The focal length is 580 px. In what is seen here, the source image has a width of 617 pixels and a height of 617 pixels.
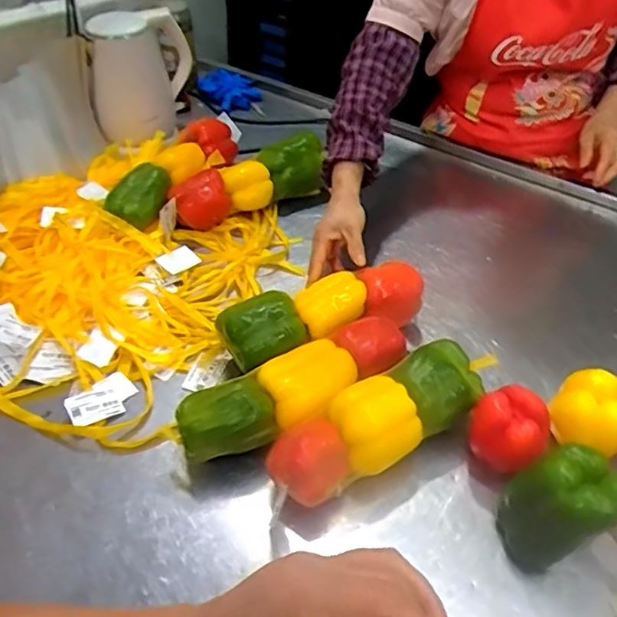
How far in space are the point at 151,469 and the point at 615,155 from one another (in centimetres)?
82.6

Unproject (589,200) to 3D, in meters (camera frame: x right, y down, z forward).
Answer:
(0.496, -0.190, 1.027)

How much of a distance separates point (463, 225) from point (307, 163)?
0.289m

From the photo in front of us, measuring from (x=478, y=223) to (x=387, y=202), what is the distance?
169 mm

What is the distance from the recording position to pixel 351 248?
74.8cm

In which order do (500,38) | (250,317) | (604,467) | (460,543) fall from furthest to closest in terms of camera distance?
(500,38), (250,317), (460,543), (604,467)

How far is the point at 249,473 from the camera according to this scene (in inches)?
25.57

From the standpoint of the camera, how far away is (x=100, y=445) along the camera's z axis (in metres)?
0.668

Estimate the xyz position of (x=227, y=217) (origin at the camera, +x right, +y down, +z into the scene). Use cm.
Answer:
(-13.0, -14.6, 93.7)

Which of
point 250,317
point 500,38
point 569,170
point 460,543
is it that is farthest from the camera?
point 569,170

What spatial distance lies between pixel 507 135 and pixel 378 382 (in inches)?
24.69

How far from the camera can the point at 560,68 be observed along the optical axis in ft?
3.003

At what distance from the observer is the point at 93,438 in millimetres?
668

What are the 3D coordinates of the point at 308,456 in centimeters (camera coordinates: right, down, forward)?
(0.0, 15.0, 58.6)

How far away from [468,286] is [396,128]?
40.1 centimetres

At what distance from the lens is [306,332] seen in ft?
2.368

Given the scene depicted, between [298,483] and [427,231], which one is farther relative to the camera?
[427,231]

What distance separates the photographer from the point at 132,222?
87.8 centimetres

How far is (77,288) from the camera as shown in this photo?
0.780 meters

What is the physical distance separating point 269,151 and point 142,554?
0.648m

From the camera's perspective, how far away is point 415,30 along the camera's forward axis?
880 mm

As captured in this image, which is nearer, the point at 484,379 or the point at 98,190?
the point at 484,379
